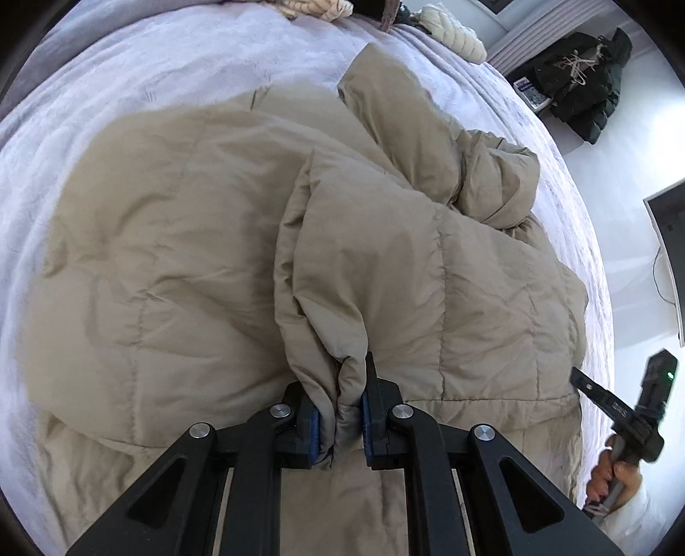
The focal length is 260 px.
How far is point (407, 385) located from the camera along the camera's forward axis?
0.110 metres

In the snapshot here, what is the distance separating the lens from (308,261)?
9.5cm

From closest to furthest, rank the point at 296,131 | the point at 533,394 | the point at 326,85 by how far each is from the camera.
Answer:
the point at 296,131 → the point at 533,394 → the point at 326,85

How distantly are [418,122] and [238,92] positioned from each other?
16.1 cm

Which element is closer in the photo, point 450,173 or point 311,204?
point 311,204

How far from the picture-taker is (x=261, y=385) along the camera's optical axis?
3.89 inches

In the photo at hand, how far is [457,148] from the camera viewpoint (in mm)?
173

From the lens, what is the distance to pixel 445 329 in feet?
0.411

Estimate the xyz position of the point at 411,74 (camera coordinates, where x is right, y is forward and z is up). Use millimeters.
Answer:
(51, 146, 165)

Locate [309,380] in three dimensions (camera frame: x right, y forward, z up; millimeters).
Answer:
(-12, 88, -31)

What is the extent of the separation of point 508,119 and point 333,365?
0.717m

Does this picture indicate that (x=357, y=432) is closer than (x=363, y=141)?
Yes

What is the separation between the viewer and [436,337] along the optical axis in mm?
121

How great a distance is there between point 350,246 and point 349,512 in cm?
12.6

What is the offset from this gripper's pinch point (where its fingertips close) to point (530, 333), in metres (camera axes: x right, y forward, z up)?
(0.130, 0.020, 0.006)

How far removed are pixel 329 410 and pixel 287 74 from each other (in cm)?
29.8

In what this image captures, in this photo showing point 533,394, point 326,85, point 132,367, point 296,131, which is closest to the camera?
point 132,367

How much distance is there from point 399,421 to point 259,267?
76mm

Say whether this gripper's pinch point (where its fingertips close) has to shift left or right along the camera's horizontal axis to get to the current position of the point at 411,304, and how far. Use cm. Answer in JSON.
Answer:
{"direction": "right", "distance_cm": 3.0}

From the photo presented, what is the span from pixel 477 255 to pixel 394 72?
140mm

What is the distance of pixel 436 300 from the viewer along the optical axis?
0.123 metres

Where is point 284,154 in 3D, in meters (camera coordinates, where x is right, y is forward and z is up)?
(-0.026, 0.103, 0.060)

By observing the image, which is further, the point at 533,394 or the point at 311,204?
the point at 533,394

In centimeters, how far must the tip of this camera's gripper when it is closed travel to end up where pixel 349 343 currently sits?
4.0

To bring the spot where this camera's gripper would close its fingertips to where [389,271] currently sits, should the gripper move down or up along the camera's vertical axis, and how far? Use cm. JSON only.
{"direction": "up", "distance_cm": 4.3}

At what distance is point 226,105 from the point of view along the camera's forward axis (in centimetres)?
9.6

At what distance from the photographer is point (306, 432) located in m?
0.072
